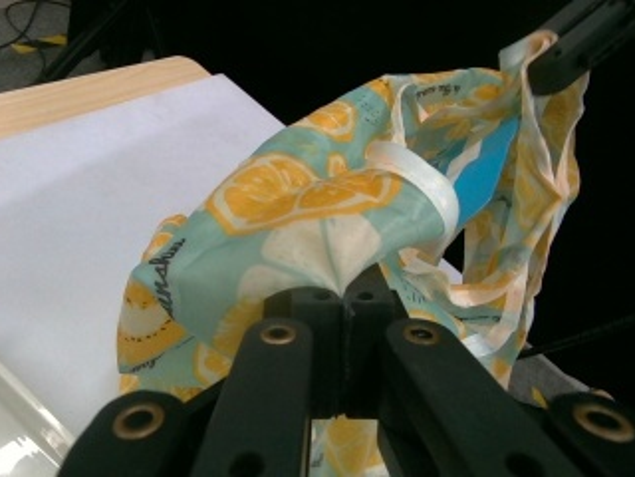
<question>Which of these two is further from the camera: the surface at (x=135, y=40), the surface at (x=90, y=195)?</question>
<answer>The surface at (x=135, y=40).</answer>
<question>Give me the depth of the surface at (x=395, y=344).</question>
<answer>7.0 centimeters.</answer>
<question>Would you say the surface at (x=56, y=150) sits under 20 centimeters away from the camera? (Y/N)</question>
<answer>N.</answer>
